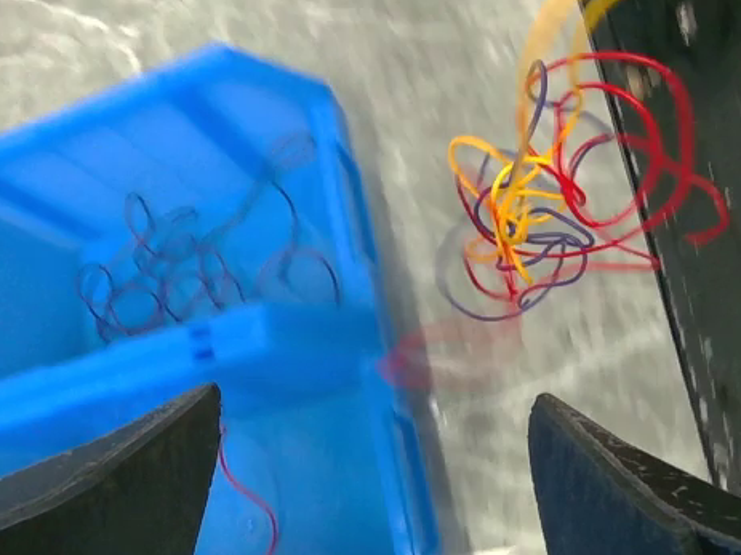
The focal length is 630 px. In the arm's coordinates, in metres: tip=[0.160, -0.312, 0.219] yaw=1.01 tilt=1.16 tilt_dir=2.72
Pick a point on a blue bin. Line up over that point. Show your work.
Blue bin: pixel (18, 379)
Going straight down, the gripper lands at: (497, 457)
Offset right in the image ~ -0.212 m
Offset up in the image ~ 0.030 m
Image right, in the arm's axes = (cos(yaw), sin(yaw)) = (cos(1.01), sin(1.01)) = (0.532, 0.847)
Image up, in the arm's axes = (-sin(yaw), cos(yaw)) = (-0.847, 0.532)
Move = offset right * image right + offset up * image up = -0.212 * (0.532, 0.847) + 0.030 * (-0.847, 0.532) = (-0.138, -0.164) m
Target = tip + move = (0.160, -0.312) + (-0.138, -0.164) = (0.022, -0.476) m
Length of the move = sqrt((-0.138)**2 + (-0.164)**2) = 0.214 m
Lined up before the move (within 0.02 m)? 0.214 >= 0.02, so no
